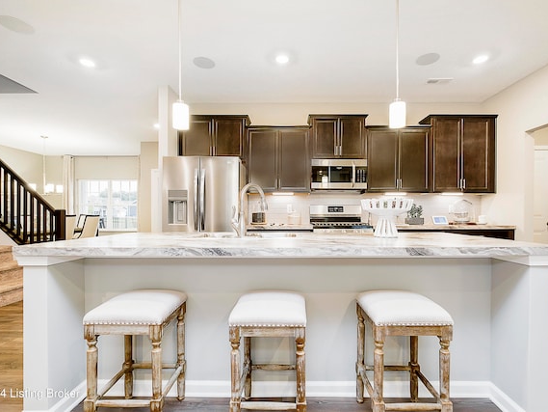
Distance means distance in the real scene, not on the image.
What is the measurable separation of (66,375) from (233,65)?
310 cm

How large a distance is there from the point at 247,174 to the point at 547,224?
176 inches

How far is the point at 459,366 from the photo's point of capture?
1828 mm

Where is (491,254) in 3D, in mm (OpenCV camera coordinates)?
(1017, 225, 1431)

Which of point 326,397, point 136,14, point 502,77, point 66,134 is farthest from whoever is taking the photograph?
point 66,134

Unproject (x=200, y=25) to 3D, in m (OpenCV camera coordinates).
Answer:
(-0.64, -1.58, 2.72)

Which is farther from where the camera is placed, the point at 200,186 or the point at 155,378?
the point at 200,186

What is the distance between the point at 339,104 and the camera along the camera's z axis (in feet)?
15.2

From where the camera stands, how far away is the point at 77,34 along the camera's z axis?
9.46 ft

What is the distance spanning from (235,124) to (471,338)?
352cm

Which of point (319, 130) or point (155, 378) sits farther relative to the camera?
point (319, 130)

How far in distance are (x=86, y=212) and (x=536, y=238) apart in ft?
35.3

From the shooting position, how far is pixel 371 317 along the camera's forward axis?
1461 millimetres

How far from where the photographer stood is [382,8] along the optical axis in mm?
2454

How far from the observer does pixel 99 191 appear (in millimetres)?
9405

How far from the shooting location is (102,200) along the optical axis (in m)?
9.39

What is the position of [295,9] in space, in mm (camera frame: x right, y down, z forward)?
(171, -1574, 2482)

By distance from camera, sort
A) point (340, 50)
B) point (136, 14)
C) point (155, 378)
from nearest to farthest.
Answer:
1. point (155, 378)
2. point (136, 14)
3. point (340, 50)

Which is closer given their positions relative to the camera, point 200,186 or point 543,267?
point 543,267

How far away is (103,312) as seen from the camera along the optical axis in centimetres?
144

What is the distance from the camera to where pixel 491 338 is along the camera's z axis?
1.80m

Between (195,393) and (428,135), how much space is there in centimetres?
410

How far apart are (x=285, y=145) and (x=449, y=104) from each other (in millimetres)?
2573
